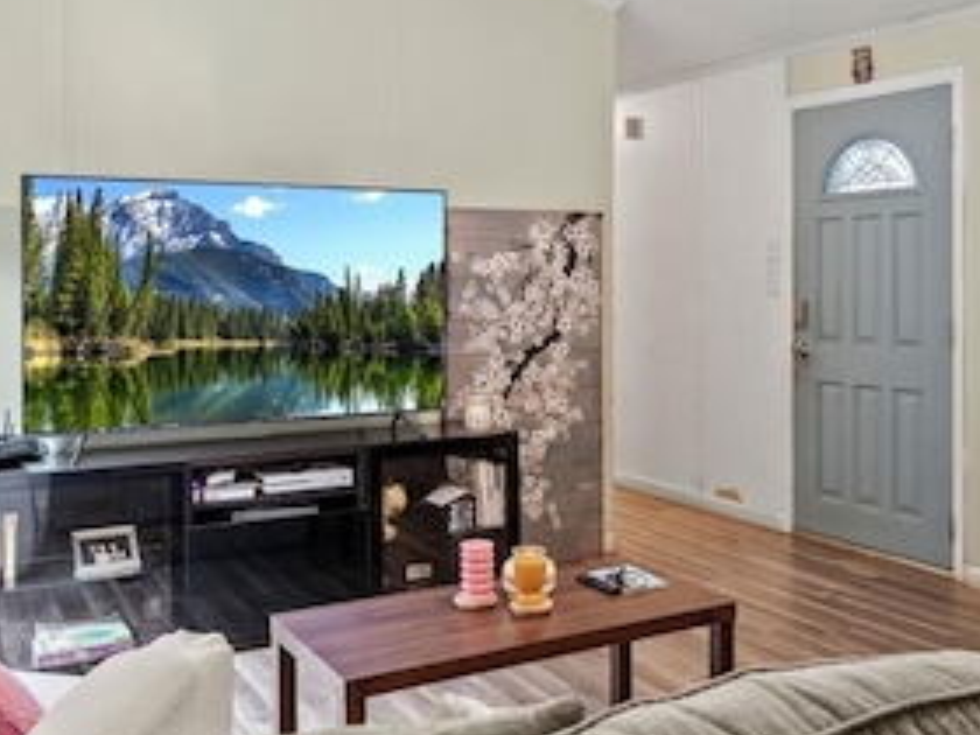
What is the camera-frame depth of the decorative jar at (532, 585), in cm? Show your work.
Edge pixels: (528, 545), (528, 616)
Physical span parallel to the image plane ≈ 16.3 cm
Apparent span = 616 - 545 = 71 px
Focal length ≈ 1120 px
Distance = focal length * physical span / apparent span = 1120 * 16.3 / 71 = 257.1 cm
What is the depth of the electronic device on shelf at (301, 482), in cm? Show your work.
Edge pixels: (258, 483), (355, 475)
Physical span parallel to the image plane ≈ 32.2 cm
Apparent span = sqrt((355 - 258)^2 + (483 - 475)^2) = 97 px
Distance = focal length * physical span / apparent span = 1120 * 32.2 / 97 = 371.8 cm
